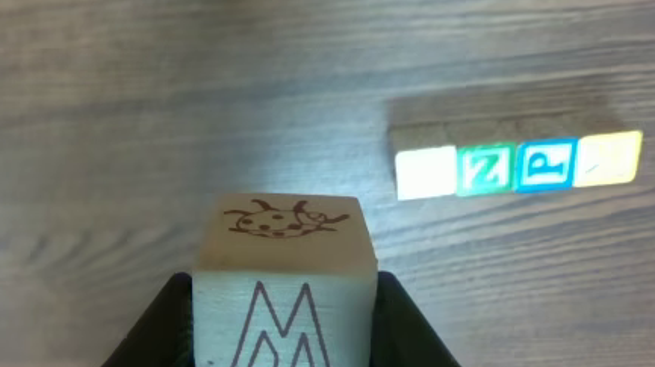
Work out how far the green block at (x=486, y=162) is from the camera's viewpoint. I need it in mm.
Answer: Approximately 256 millimeters
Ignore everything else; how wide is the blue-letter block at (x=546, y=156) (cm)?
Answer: Approximately 2.9 centimeters
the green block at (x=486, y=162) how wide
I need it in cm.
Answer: Approximately 2.8 centimeters
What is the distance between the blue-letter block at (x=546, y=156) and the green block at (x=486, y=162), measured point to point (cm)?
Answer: Approximately 3.1 centimeters
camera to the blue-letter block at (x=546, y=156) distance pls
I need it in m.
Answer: Approximately 0.253 meters
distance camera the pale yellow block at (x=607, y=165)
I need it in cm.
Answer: Approximately 25.3 centimeters
